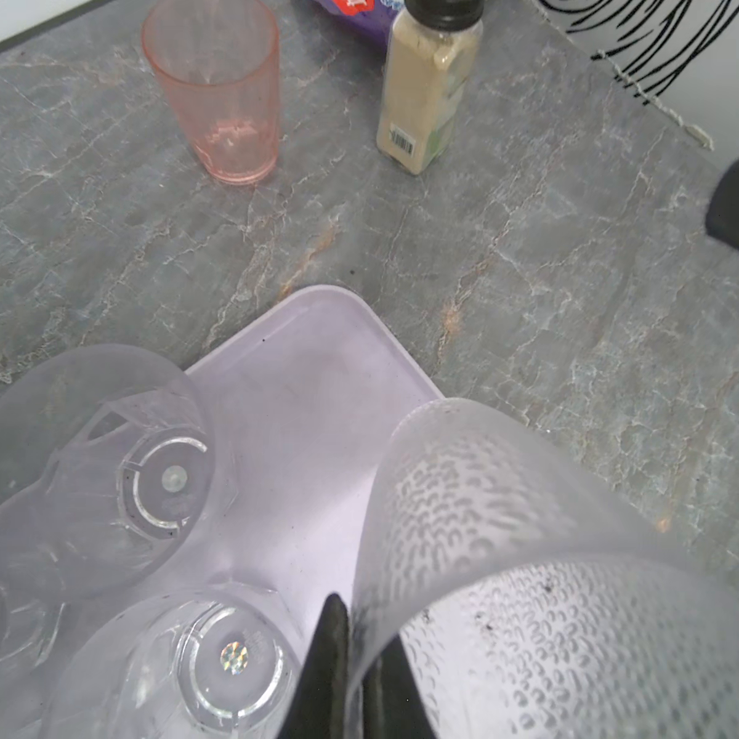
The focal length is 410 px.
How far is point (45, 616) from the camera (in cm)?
20.9
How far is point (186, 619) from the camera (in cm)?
21.3
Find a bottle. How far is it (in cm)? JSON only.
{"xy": [437, 26], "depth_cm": 21.5}
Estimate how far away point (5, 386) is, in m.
0.243
